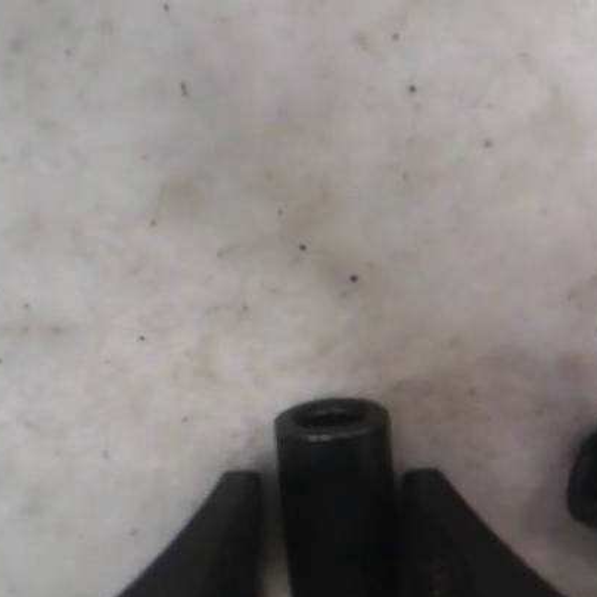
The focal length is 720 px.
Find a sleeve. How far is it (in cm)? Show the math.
Location: (335, 547)
Endpoints: (283, 527), (397, 516)
Size in the image = sqrt((397 - 283)**2 + (527 - 516)**2) = 115 px
Actual size ~ 1.7 cm
Distance = focal length * actual size / size in the image = 720 * 1.7 / 115 = 10.6 cm
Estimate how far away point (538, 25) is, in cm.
10.5
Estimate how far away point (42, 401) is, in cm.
11.8
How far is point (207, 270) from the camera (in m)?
0.11
